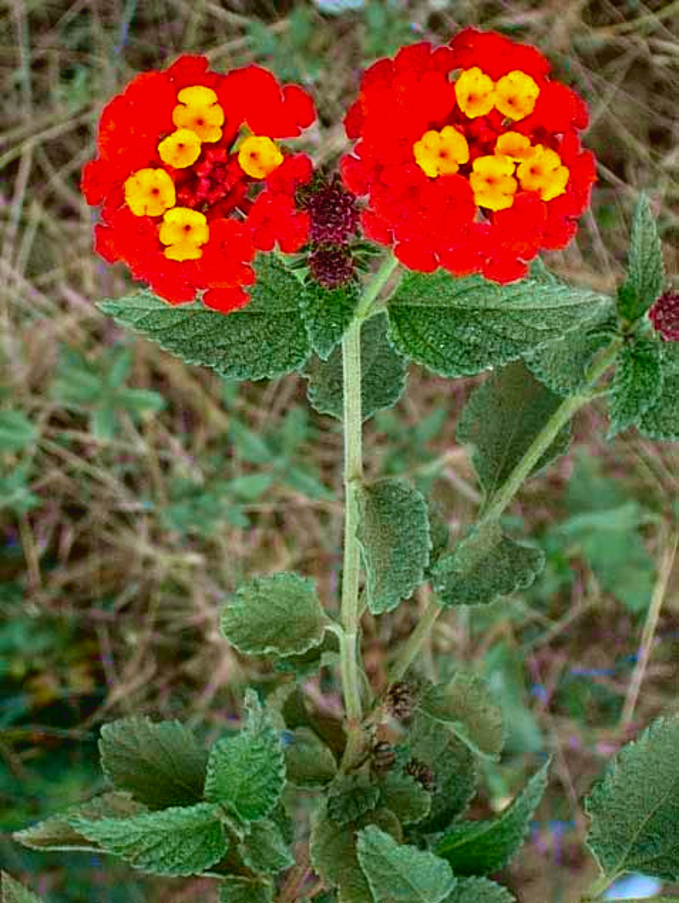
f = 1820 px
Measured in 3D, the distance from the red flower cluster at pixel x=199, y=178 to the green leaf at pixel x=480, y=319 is 4.3 centimeters.
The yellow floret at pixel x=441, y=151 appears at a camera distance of 23.6 centimeters.
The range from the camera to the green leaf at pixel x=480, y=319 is 25.1 centimeters.
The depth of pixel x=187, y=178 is 24.6 centimeters.
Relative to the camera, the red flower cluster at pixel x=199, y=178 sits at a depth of 24.5 centimeters.
